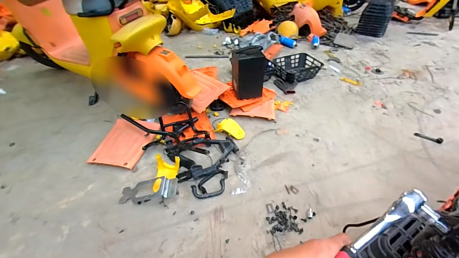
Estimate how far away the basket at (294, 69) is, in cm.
174.8
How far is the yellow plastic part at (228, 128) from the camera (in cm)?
126.3
